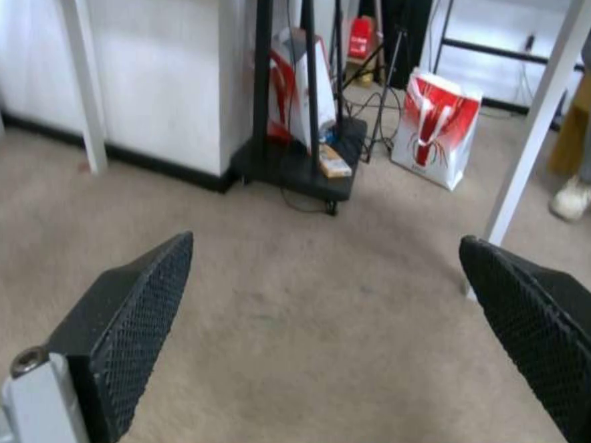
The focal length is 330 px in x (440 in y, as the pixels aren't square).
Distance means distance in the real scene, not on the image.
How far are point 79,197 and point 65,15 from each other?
15.09 inches

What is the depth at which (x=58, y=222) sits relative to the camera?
88.2 cm

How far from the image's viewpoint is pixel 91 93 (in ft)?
3.36

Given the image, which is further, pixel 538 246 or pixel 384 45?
pixel 384 45

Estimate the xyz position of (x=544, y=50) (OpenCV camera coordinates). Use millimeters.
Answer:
(1833, -946, 2367)

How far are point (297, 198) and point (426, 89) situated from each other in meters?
0.66

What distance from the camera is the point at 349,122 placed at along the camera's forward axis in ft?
4.95

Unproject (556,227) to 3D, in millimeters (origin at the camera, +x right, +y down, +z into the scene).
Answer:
(1018, 17, 1245)

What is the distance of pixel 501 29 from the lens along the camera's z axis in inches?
94.45

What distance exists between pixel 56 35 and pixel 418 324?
127.6cm

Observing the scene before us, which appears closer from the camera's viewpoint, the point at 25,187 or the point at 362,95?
the point at 25,187

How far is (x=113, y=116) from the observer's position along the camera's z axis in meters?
1.10

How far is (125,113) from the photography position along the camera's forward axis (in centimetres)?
108.4

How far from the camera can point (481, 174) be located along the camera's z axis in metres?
1.52

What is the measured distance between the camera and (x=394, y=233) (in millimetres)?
1051

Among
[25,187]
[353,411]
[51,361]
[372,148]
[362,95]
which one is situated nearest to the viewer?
[51,361]

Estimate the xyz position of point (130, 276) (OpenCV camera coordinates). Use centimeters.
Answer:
(-4.5, 1.1, 8.8)

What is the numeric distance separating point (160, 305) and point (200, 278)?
0.73 metres

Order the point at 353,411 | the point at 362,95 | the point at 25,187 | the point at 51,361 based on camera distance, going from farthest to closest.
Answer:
the point at 362,95
the point at 25,187
the point at 353,411
the point at 51,361

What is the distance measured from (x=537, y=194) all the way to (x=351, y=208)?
953mm

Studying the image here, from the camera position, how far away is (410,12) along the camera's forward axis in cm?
246.3

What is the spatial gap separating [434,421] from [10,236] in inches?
40.72

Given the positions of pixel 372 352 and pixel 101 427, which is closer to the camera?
pixel 101 427
